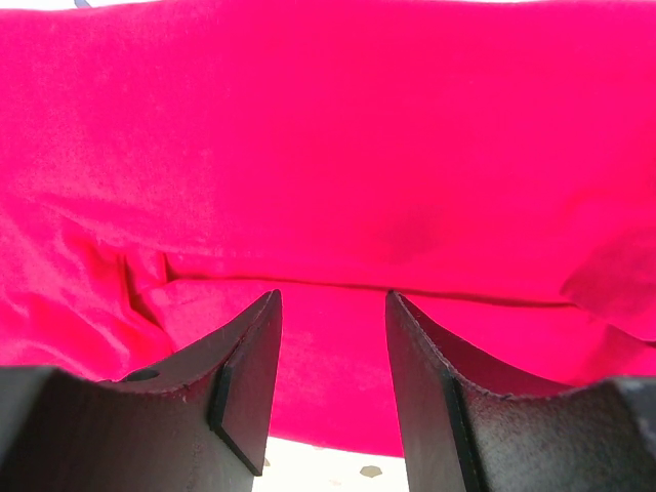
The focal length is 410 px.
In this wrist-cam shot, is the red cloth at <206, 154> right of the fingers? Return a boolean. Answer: False
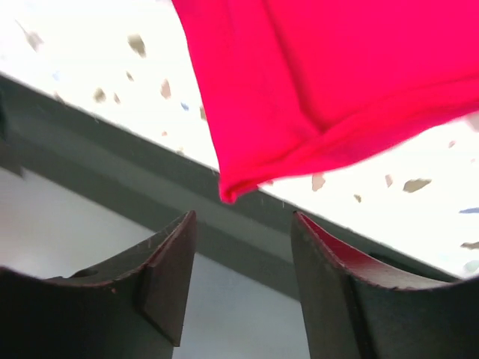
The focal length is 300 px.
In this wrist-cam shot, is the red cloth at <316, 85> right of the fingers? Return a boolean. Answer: True
